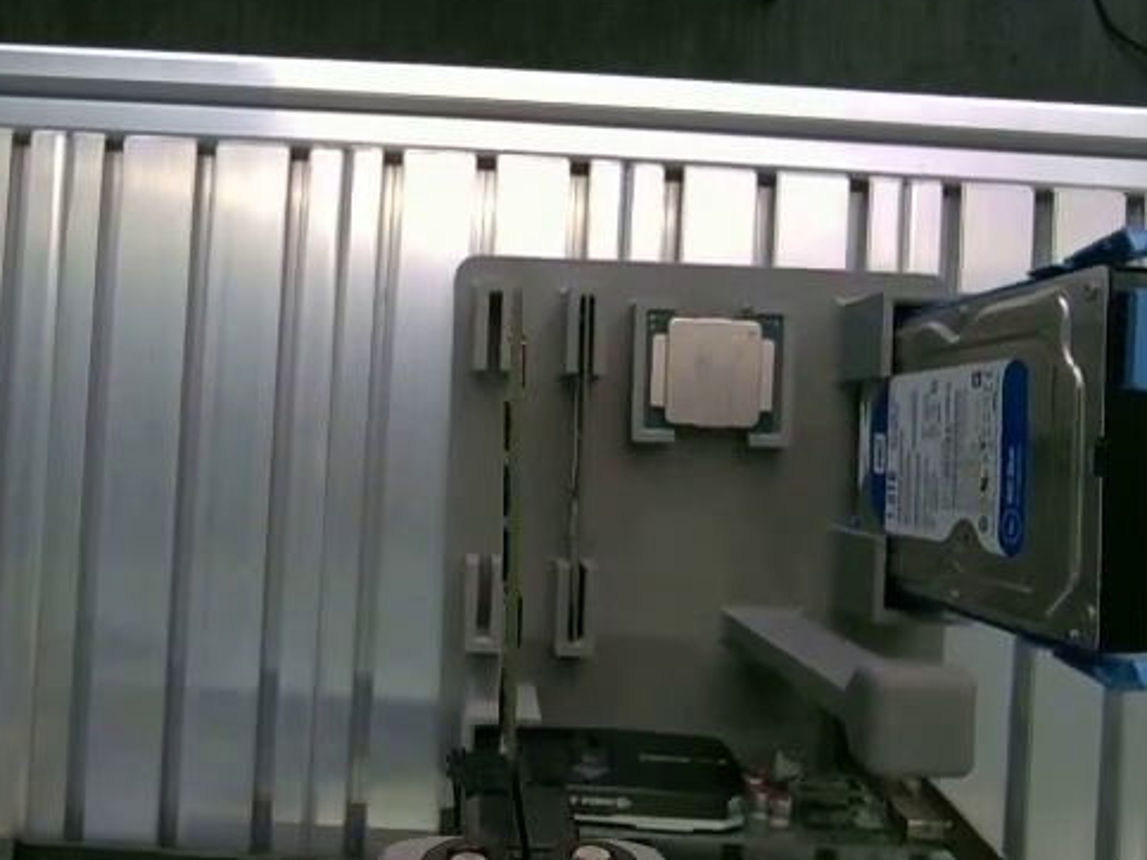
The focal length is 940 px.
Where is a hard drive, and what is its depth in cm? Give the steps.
Position in the image: (1022, 431)
Edge pixels: (1011, 628), (1040, 278)
Size in pixels = sqrt((1040 - 1011)^2 + (628 - 278)^2) = 351 px
True size: about 10.3 cm
Depth = focal length * true size / size in pixels = 940 * 10.3 / 351 = 27.6 cm
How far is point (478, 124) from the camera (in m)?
0.397
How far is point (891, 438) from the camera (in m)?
0.354
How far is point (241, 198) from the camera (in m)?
0.395
